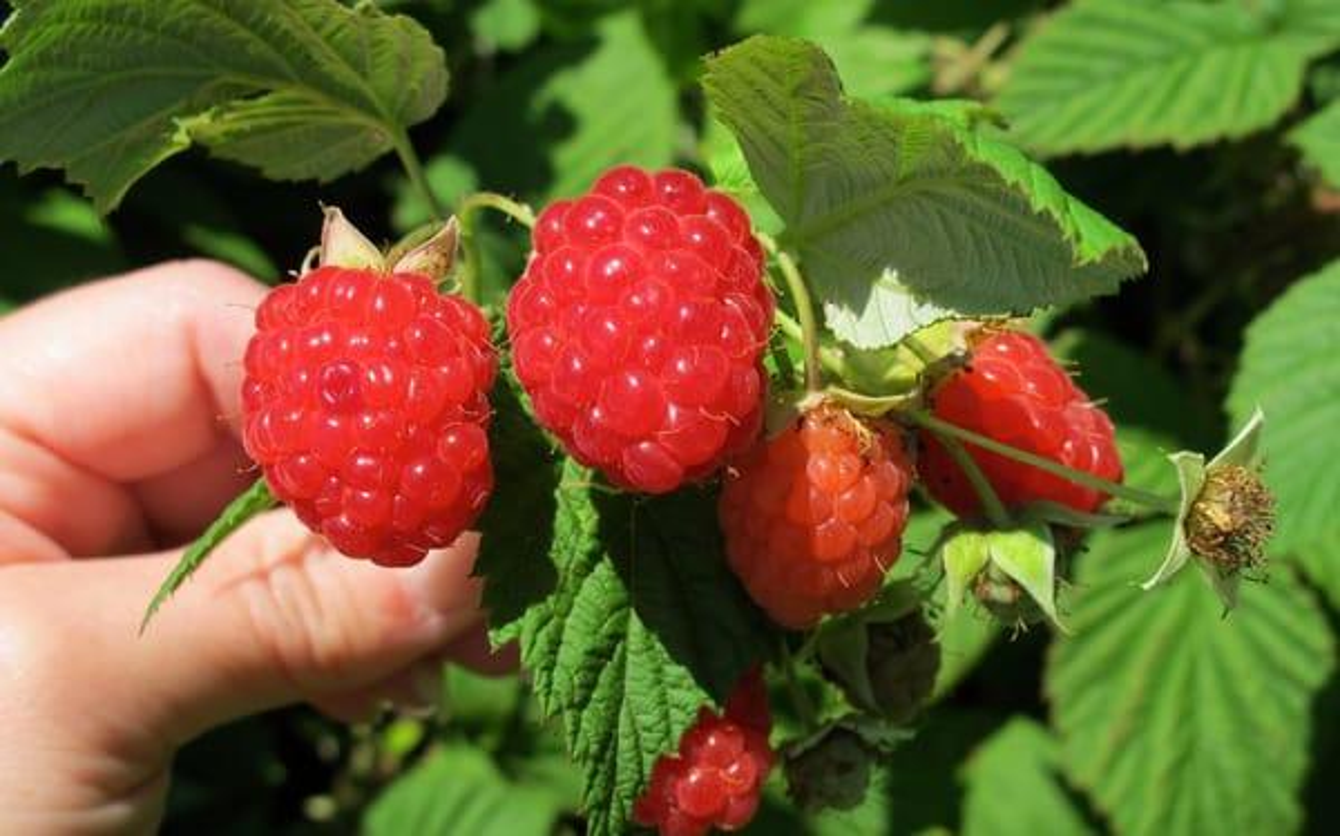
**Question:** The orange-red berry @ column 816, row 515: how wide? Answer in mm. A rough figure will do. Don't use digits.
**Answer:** sixteen millimetres

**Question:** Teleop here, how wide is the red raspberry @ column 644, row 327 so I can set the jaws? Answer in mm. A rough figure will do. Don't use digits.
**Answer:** twenty-one millimetres

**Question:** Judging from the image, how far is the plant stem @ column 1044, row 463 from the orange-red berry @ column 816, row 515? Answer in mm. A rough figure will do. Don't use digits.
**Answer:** twenty millimetres

